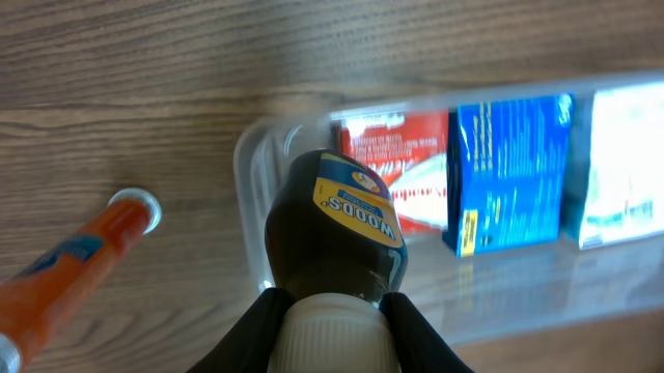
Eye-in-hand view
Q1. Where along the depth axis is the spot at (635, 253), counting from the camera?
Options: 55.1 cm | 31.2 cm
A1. 31.2 cm

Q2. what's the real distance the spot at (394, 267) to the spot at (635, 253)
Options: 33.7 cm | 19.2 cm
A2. 33.7 cm

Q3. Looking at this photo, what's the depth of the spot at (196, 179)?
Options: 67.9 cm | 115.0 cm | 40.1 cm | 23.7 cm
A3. 23.7 cm

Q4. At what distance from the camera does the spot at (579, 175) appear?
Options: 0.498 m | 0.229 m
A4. 0.229 m

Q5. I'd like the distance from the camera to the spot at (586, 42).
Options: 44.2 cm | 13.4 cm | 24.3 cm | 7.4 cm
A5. 24.3 cm

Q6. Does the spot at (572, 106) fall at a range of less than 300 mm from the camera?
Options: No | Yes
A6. Yes

